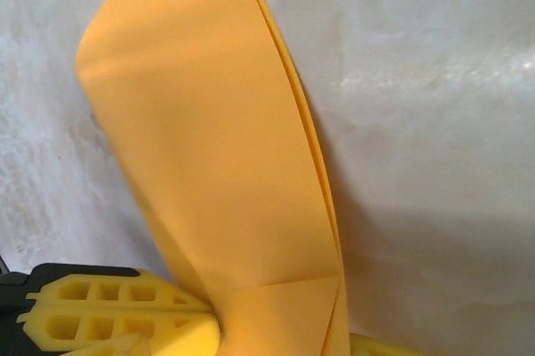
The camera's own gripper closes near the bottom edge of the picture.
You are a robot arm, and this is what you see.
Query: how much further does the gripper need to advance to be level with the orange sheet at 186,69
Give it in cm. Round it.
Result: Around 5 centimetres
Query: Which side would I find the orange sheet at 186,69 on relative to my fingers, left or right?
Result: Left
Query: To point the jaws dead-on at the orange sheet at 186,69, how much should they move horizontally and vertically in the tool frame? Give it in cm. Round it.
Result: 2 centimetres to the left, then 6 centimetres up
